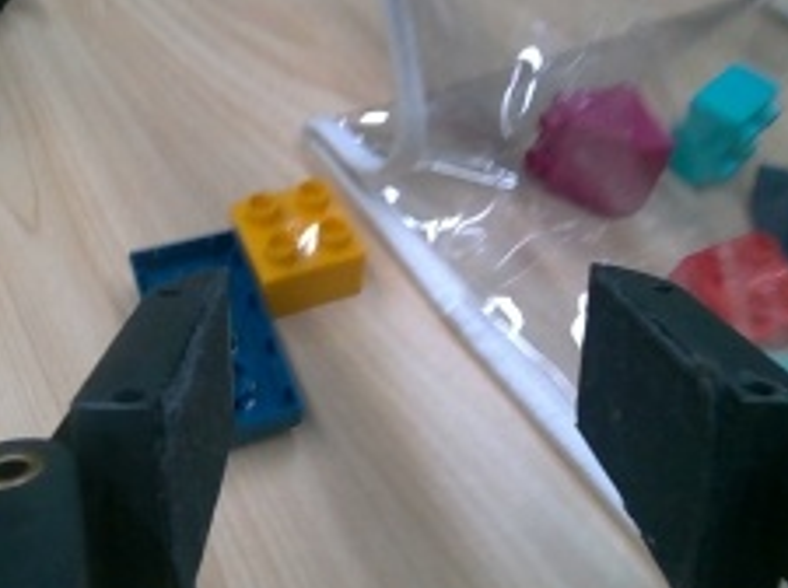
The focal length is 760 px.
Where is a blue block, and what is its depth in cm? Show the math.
Location: (737, 103)
Endpoints: (689, 179), (757, 72)
Size in pixels = √((757 − 689)² + (179 − 72)²) = 127 px
Actual size ≈ 4.3 cm
Depth = focal length × actual size / size in pixels = 760 × 4.3 / 127 = 25.7 cm
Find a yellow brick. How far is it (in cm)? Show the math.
Location: (299, 236)
Endpoints: (285, 195), (321, 302)
Size in pixels = √((321 − 285)² + (302 − 195)²) = 113 px
Actual size ≈ 3.4 cm
Depth = focal length × actual size / size in pixels = 760 × 3.4 / 113 = 22.9 cm
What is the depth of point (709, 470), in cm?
7.2
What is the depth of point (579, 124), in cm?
24.4
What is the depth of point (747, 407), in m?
0.07
